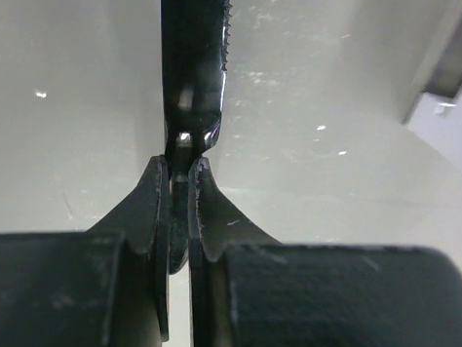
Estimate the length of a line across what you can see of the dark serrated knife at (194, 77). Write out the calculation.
Real size ~ 1.9 cm
Edges: (163, 77), (225, 77)
Size in pixels = 225 - 163 = 62 px
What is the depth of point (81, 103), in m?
0.162
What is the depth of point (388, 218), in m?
0.219
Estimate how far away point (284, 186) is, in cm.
19.8
